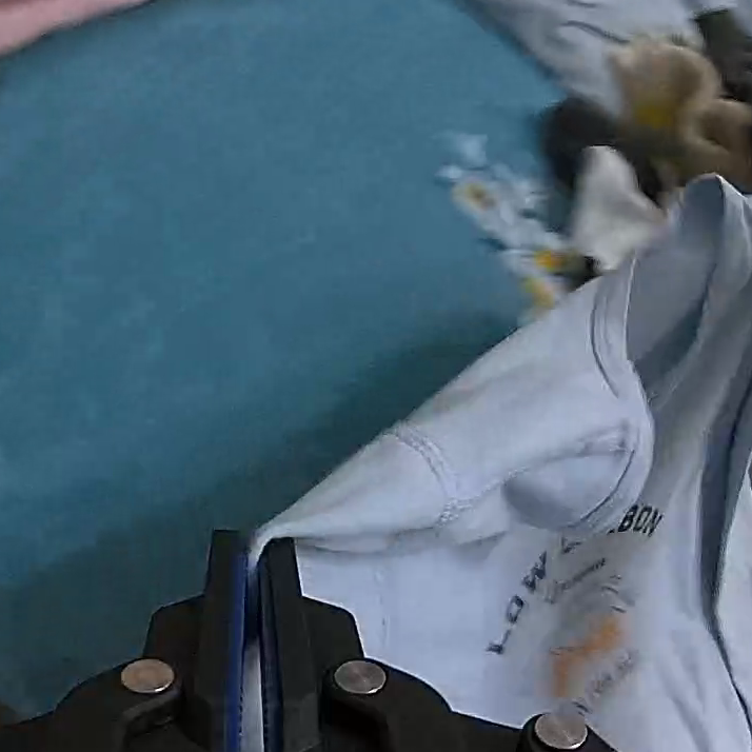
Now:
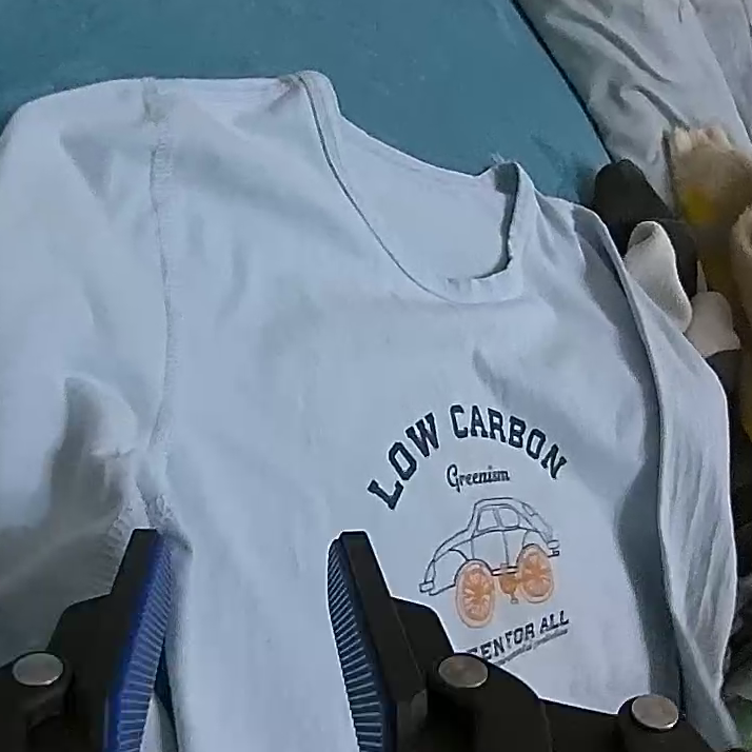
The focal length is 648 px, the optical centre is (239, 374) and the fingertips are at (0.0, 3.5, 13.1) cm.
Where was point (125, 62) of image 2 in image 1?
[129, 165]
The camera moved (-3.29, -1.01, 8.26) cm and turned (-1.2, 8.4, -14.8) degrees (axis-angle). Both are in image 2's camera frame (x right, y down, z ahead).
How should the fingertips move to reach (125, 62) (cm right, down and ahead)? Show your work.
Same point in image 1: (129, 165)
Lens distortion: too large to triangulate
Depth: about 23.7 cm
Right of the camera: about -4.6 cm
Down from the camera: about -12.6 cm
Offset = (right, down, depth) - fingertips = (-4.6, -12.6, 23.7) - (0.0, 3.5, 13.1) = (-4.6, -16.1, 10.6) cm
Between the fingers? no
